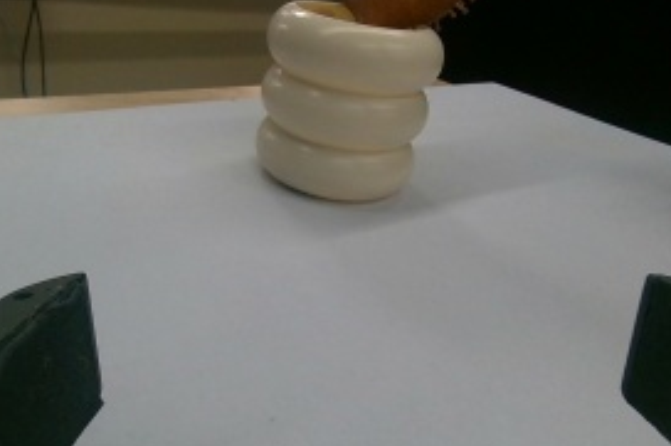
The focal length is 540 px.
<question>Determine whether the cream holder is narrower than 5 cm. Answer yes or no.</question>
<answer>no</answer>
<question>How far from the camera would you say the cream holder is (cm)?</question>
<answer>28.6</answer>
